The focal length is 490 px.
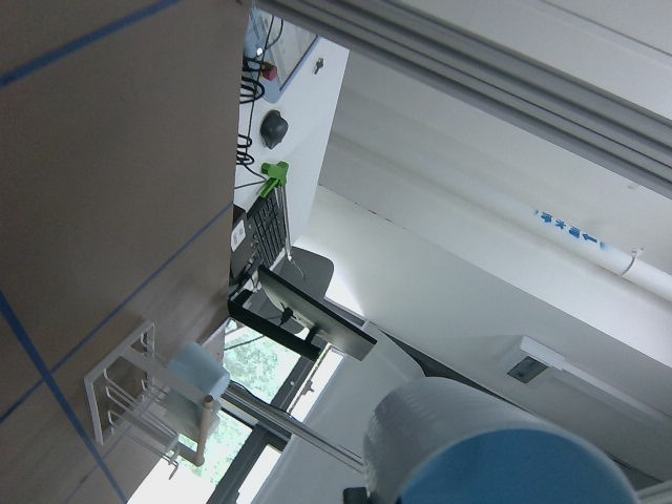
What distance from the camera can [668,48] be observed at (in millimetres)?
2019

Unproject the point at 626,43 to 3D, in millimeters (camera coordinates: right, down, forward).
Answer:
(1237, -903, 2074)

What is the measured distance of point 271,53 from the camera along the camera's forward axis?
873 mm

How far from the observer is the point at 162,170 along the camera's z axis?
61.5 cm

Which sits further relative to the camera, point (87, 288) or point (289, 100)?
point (289, 100)

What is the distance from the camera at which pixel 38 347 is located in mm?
558

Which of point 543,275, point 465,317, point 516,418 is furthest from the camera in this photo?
point 465,317

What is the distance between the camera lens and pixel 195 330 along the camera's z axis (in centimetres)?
102.8

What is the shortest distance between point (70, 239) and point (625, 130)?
574mm

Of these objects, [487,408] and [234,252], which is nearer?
[487,408]

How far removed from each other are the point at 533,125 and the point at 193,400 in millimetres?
581

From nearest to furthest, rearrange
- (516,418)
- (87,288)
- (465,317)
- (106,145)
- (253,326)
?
(516,418)
(106,145)
(87,288)
(253,326)
(465,317)

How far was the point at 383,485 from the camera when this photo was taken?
172 millimetres

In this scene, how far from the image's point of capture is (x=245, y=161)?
2.967 ft

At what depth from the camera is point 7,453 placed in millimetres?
604

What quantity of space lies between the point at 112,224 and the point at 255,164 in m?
0.597

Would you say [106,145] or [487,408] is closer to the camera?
[487,408]

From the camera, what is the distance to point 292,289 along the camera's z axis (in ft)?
3.542

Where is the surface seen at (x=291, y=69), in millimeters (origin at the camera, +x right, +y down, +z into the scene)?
(-91, -373, 985)

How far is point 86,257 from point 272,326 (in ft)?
2.549

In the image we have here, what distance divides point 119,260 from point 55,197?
170mm

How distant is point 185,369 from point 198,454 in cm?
18.9

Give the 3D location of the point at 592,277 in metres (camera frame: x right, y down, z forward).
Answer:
(1.300, 0.116, 2.477)
